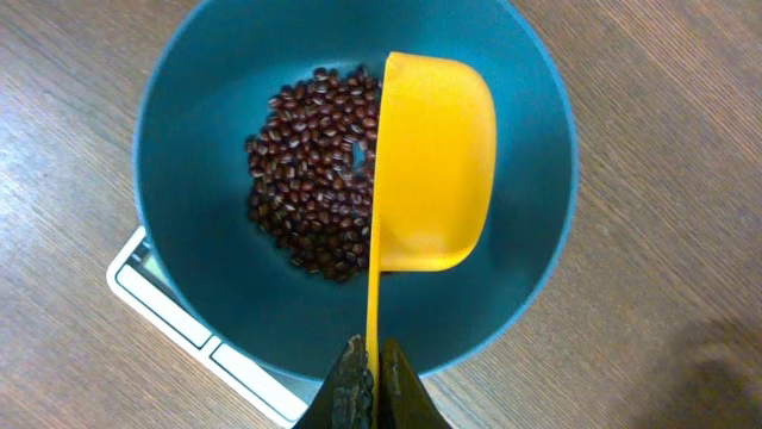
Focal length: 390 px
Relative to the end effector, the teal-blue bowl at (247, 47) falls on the left.
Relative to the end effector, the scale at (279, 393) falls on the left.
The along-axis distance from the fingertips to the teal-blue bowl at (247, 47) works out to 11 cm.
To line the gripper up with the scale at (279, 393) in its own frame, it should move 6 cm left and 13 cm down.
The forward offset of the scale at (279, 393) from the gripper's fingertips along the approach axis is 10 cm.
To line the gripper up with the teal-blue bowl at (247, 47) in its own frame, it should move 6 cm left and 7 cm up.
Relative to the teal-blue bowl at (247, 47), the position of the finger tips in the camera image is lower.
